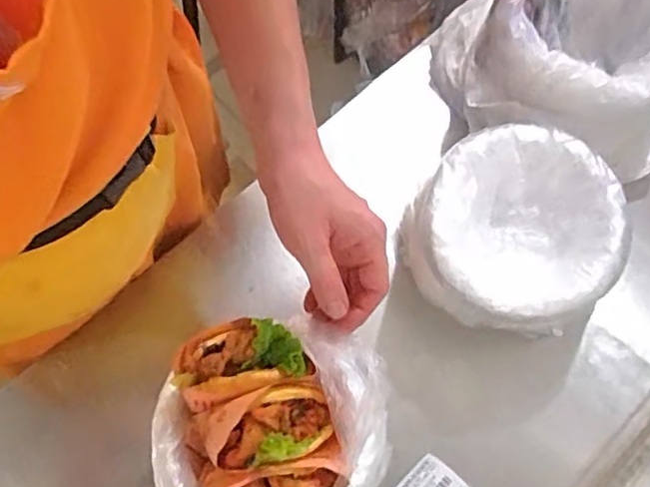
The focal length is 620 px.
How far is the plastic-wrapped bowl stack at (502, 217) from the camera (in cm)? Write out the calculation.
Edges: (400, 230), (631, 230)
Physical size ≈ 22.2 cm
Apparent size = 631 - 400 = 231 px
Distance from the camera = focal length · physical size / apparent size = 620 · 22.2 / 231 = 59.6 cm
